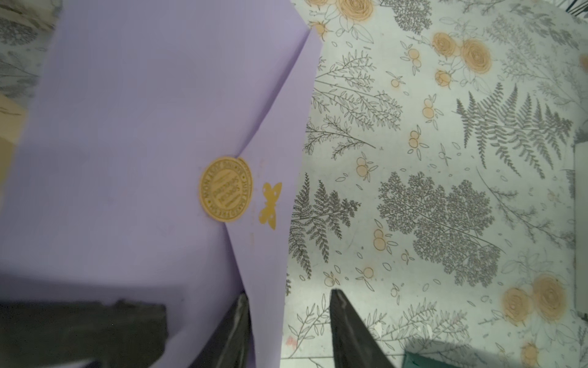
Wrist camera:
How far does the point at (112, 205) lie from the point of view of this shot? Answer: 6.3 cm
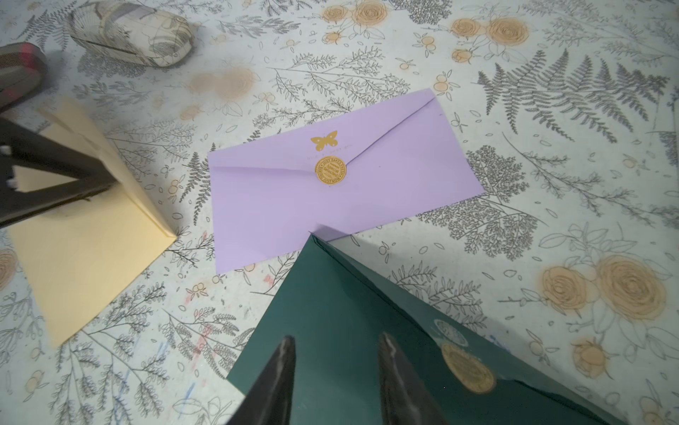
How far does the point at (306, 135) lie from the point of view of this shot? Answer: 22.5 cm
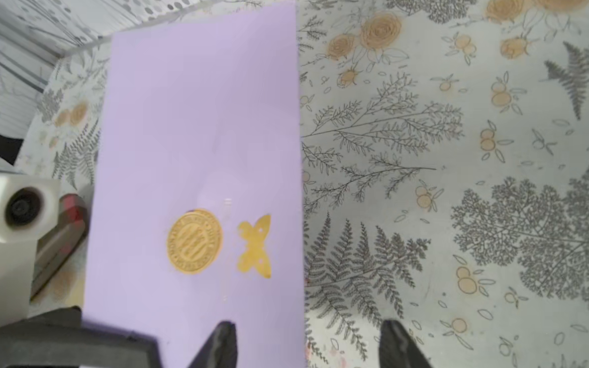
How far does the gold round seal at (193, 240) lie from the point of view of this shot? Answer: 15.8 cm
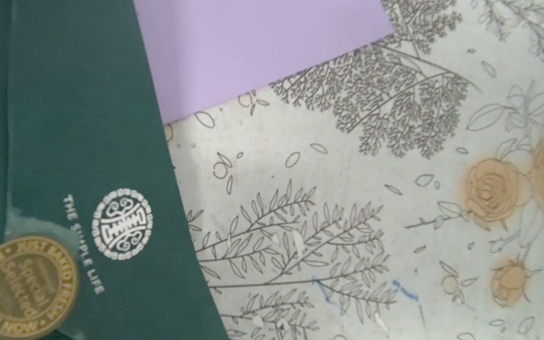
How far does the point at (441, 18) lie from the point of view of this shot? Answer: 16.7 cm
